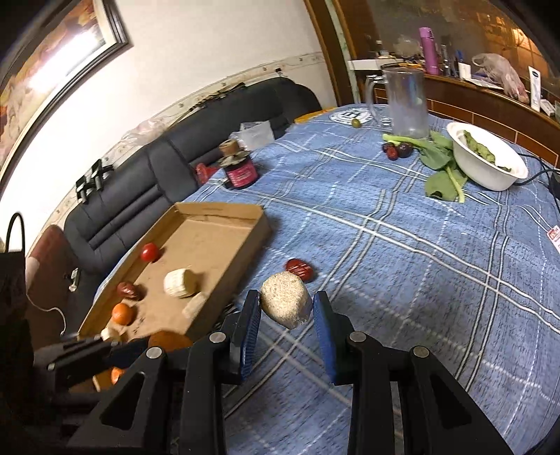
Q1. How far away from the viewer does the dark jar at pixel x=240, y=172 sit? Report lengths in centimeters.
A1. 36.0 centimeters

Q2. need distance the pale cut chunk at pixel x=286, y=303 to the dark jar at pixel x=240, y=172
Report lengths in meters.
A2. 0.305 meters

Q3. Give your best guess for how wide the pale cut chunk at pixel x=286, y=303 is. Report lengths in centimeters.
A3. 2.6 centimeters

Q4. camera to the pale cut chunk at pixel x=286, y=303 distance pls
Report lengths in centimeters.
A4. 10.9 centimeters

